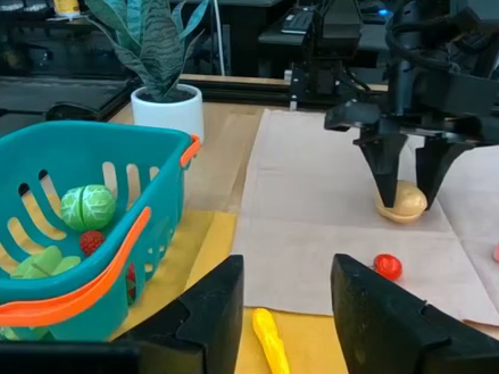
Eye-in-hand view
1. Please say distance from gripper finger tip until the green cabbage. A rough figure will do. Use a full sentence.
Measured from the fingertips, the green cabbage is 29 centimeters away.
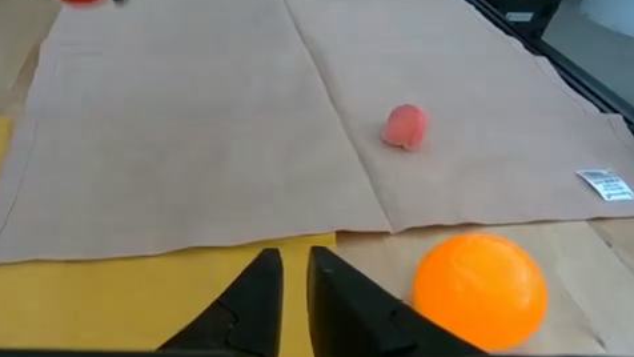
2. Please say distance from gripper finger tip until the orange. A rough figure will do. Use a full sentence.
Measured from the fingertips, the orange is 11 centimeters away.
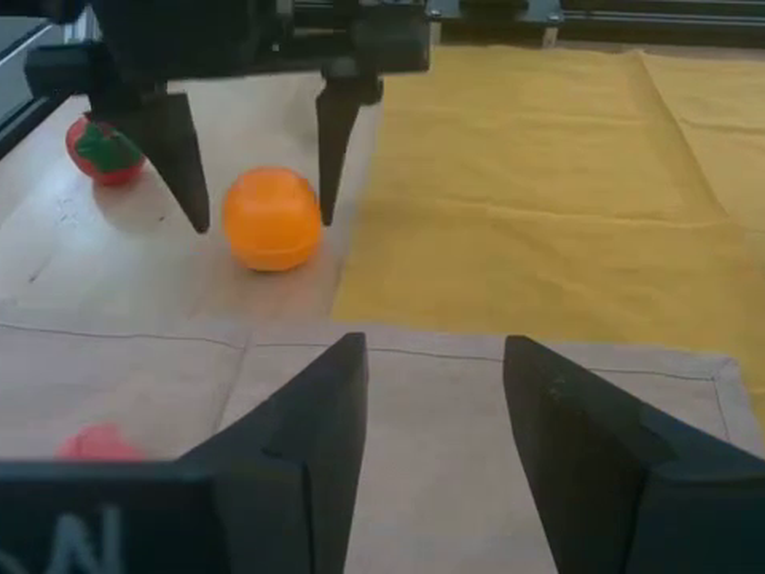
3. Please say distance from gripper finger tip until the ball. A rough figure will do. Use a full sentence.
Measured from the fingertips, the ball is 17 centimeters away.
